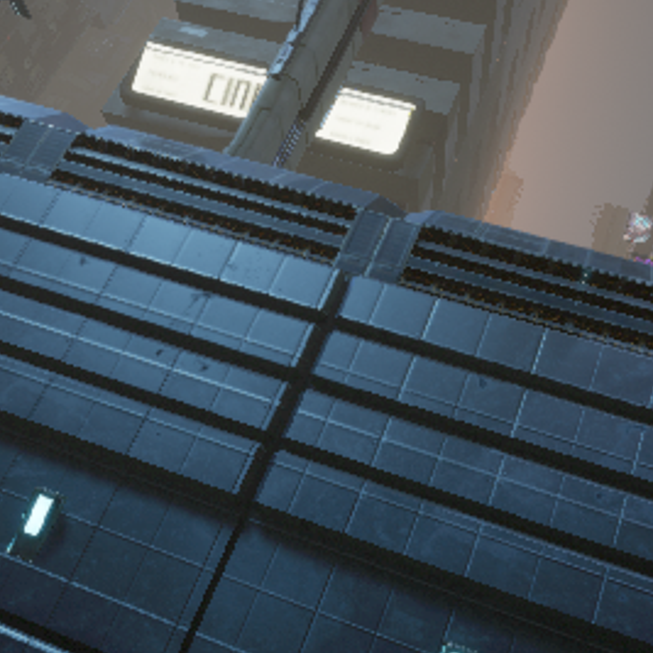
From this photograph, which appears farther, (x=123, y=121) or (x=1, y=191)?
(x=123, y=121)

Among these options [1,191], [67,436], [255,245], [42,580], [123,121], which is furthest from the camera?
[123,121]

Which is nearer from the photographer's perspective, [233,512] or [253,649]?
[253,649]

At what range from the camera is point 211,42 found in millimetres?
31013

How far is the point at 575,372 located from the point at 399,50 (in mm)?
23300

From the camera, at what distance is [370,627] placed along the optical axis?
8805 mm

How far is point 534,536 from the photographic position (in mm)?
9044

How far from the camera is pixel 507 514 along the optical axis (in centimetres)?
915

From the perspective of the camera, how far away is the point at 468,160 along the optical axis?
3511cm

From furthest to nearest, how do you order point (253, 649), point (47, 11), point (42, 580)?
point (47, 11)
point (42, 580)
point (253, 649)

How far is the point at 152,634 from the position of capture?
901cm

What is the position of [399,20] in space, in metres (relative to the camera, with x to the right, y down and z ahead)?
(2.78, -11.20, 30.67)

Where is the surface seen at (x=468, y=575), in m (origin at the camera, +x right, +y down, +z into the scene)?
(1.66, 2.93, 8.80)

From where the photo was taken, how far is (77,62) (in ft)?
273

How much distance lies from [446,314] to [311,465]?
2782mm

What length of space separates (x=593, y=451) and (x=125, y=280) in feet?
22.3

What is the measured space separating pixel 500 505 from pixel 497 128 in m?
34.5

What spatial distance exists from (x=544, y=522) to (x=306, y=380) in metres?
3.70

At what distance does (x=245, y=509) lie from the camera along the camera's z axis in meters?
9.82

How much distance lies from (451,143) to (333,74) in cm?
1253

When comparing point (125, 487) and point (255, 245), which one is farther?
point (255, 245)

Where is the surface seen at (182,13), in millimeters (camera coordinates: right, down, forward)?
(-5673, -12181, 32878)

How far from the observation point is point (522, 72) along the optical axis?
1710 inches
